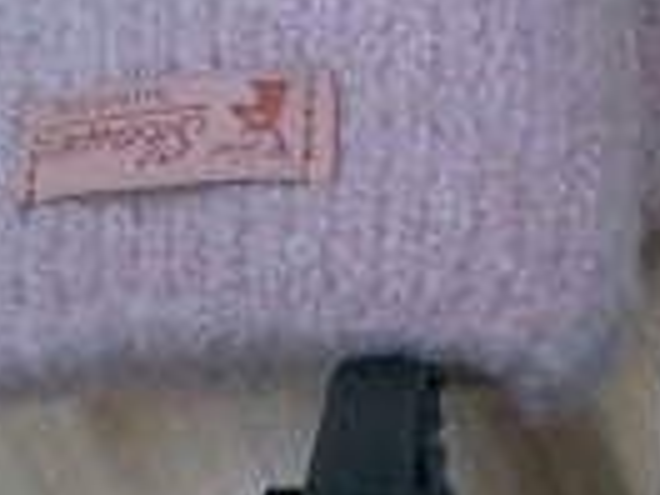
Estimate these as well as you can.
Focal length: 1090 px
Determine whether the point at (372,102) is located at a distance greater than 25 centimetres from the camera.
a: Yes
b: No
b: No

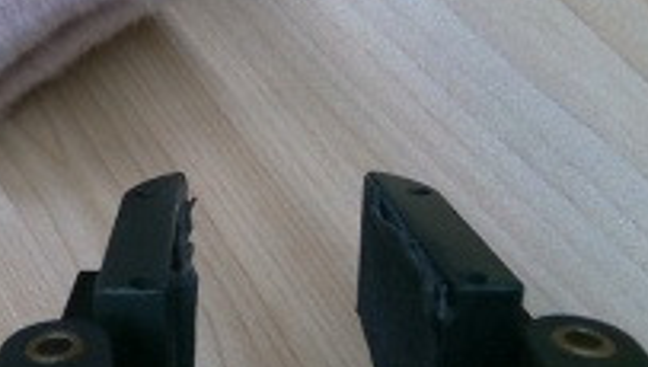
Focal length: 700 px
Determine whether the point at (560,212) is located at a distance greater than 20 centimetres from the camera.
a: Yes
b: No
b: No

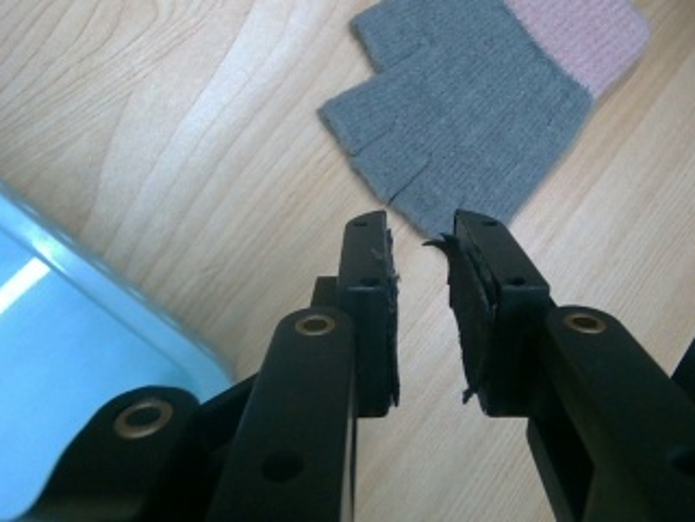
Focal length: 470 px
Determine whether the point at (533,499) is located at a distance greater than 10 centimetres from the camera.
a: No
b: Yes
b: Yes

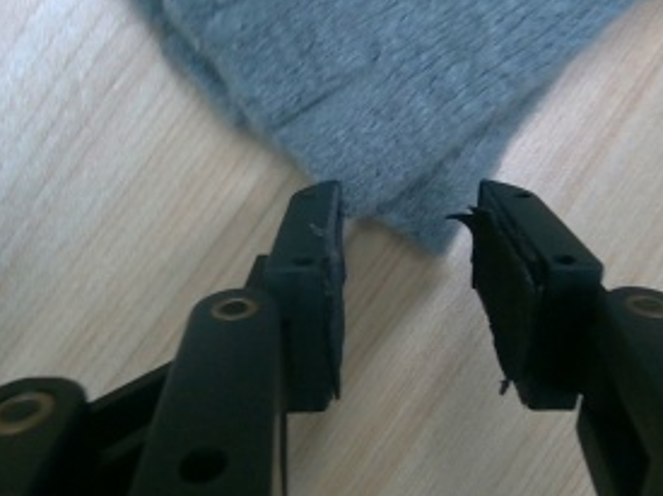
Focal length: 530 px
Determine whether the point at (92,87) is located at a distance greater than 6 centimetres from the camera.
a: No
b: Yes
b: Yes

